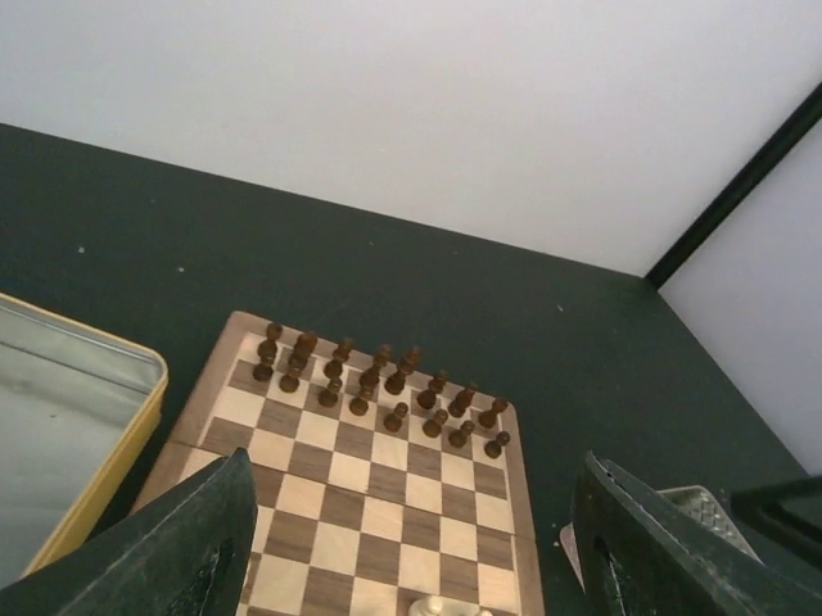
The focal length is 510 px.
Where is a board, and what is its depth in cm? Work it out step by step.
Pixel: (378, 519)
Edges: (170, 439), (537, 564)
Span in the image = sqrt((537 - 170)^2 + (564 - 439)^2) = 388 px
Physical span ≈ 28.7 cm
Distance = focal length * physical span / span in the image = 510 * 28.7 / 388 = 37.7 cm
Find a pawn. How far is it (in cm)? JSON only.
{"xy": [495, 445], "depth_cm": 44.4}
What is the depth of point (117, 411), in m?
0.361
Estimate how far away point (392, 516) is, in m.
0.367
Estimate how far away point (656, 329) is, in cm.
83.0
